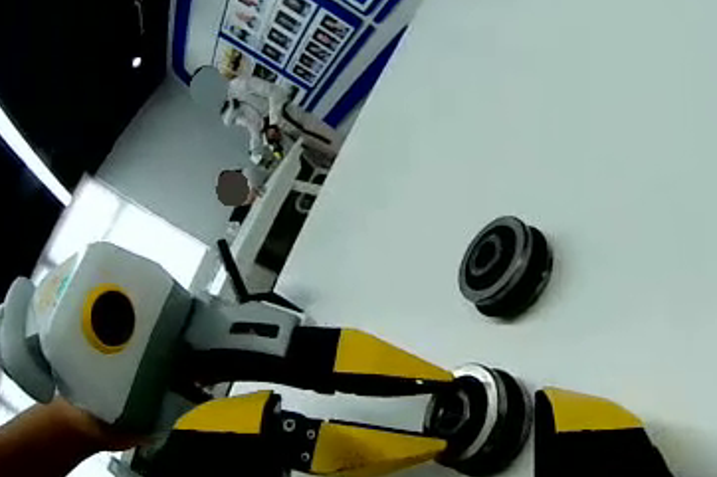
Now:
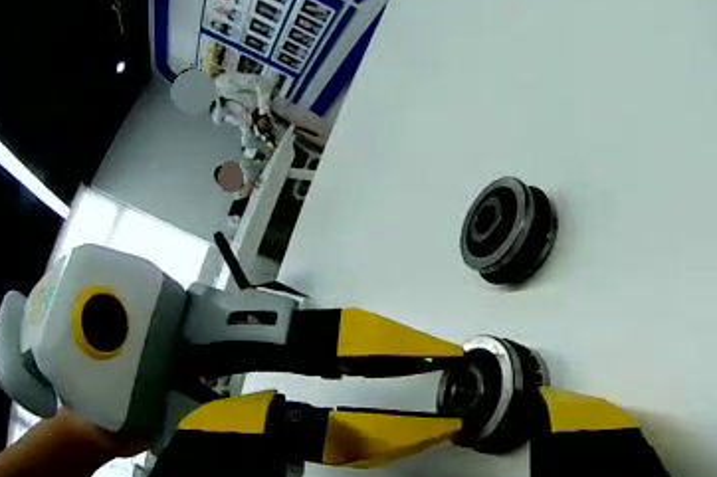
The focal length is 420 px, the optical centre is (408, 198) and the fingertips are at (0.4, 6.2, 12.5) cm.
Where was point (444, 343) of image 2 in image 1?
[436, 368]
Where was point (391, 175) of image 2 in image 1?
[395, 202]
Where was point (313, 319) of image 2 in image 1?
[313, 336]
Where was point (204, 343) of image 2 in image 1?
[206, 349]
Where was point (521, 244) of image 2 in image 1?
[517, 281]
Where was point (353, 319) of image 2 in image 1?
[351, 339]
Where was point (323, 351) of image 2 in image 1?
[320, 366]
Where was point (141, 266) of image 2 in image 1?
[153, 269]
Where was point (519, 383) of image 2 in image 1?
[503, 409]
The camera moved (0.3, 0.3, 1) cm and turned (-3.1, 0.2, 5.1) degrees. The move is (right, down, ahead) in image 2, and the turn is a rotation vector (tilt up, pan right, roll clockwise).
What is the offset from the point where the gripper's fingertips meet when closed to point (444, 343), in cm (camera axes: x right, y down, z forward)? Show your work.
Match in image 1: (436, 368)
Lens distortion: small
Without the rotation = (436, 368) rotated by (3.1, -0.2, -5.1) degrees = (448, 339)
Disparity in x = 448 - 444 = 4 px, too small to triangulate
Depth by eye ~ 14.5 cm
Right of the camera ~ 1.3 cm
Down from the camera ~ 5.2 cm
Offset = (right, down, depth) - fingertips = (1.3, 5.2, 14.5) - (0.4, 6.2, 12.5) = (0.9, -1.0, 2.0) cm
Between the fingers? no
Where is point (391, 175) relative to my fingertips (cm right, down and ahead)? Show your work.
Match in image 1: (395, 202)
Lens distortion: small
Without the rotation = (395, 202) rotated by (3.1, -0.2, -5.1) degrees = (393, 180)
Disparity in y = 180 - 175 = 5 px, too small to triangulate
Depth by eye ~ 36.9 cm
Right of the camera = (x - centre x) * depth / focal length = (391 - 408) * 36.9 / 420 = -1.5 cm
Down from the camera = (y - centre y) * depth / focal length = (175 - 198) * 36.9 / 420 = -2.0 cm
Offset = (right, down, depth) - fingertips = (-1.5, -2.0, 36.9) - (0.4, 6.2, 12.5) = (-1.9, -8.2, 24.4) cm
Between the fingers? no
